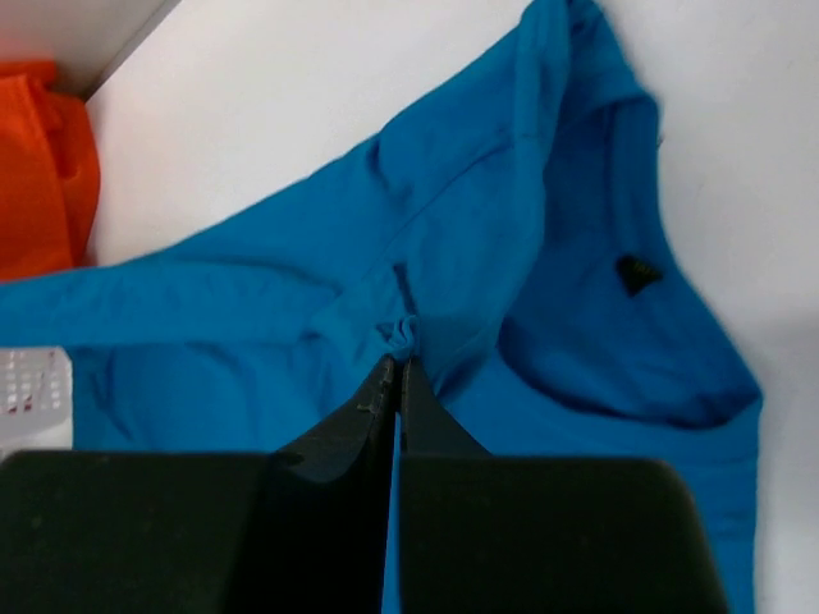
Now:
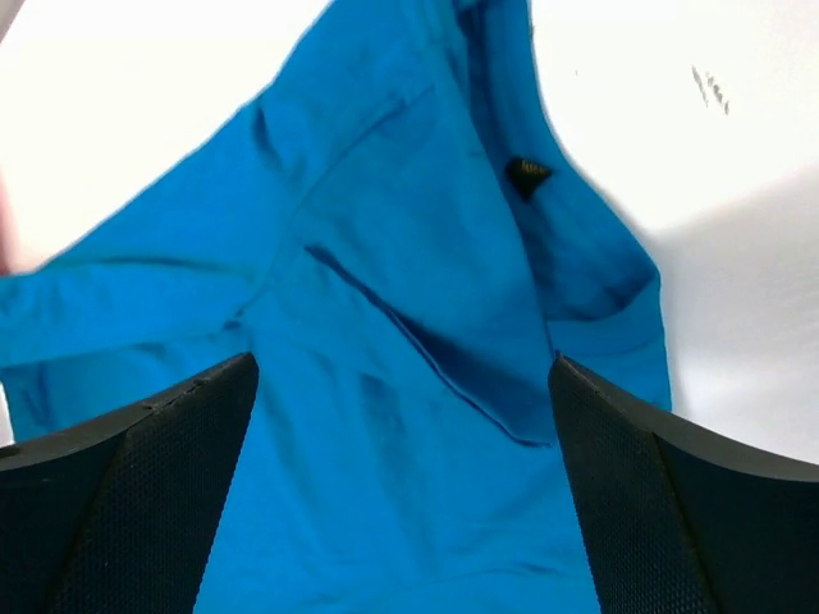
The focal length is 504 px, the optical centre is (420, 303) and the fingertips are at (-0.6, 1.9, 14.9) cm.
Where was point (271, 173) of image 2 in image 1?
[381, 196]
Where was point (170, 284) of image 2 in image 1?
[263, 288]
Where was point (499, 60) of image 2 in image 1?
[622, 160]
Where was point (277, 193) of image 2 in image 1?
[382, 215]
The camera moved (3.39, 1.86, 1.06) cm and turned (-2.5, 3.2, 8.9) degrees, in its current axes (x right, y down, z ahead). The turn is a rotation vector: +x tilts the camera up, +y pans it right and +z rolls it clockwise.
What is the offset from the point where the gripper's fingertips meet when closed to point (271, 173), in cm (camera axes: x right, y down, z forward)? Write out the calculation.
In image 1: (381, 196)
Lens distortion: small
Corrected for the turn = (381, 196) rotated by (2.5, -3.2, -8.9) degrees = (334, 182)
Parallax in x = 334 - 271 = 63 px
Pixels from centre = 334 - 420 = -86 px
Depth = (focal length · move right - pixels from centre · move ahead) / parallax = (504 · 3.39 - (-86) · 1.06) / 63 = (1708.56 - (-91.16)) / 63 = 1799.72 / 63 = 28.6 cm
Right of the camera = (x - centre x) · depth / focal length = (271 - 420) · 28.6 / 504 = -8.5 cm
Down from the camera = (y - centre y) · depth / focal length = (173 - 303) · 28.6 / 504 = -7.4 cm
From the fingertips = (right, down, depth) - fingertips = (-8.5, -7.4, 28.6) - (-0.6, 1.9, 14.9) = (-7.9, -9.3, 13.7) cm
Is that point where the fingertips would close? no
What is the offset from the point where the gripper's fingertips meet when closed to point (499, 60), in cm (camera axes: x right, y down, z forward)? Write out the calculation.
In image 1: (622, 160)
Lens distortion: small
Corrected for the turn = (622, 160) rotated by (2.5, -3.2, -8.9) degrees = (567, 112)
Parallax in x = 567 - 499 = 68 px
Pixels from centre = 567 - 420 = 147 px
Depth = (focal length · move right - pixels from centre · move ahead) / parallax = (504 · 3.39 - 147 · 1.06) / 68 = (1708.56 - 155.82) / 68 = 1552.74 / 68 = 22.8 cm
Right of the camera = (x - centre x) · depth / focal length = (499 - 420) · 22.8 / 504 = 3.6 cm
Down from the camera = (y - centre y) · depth / focal length = (60 - 303) · 22.8 / 504 = -11.0 cm
From the fingertips = (right, down, depth) - fingertips = (3.6, -11.0, 22.8) - (-0.6, 1.9, 14.9) = (4.2, -12.9, 7.9) cm
Is that point where the fingertips would close? no
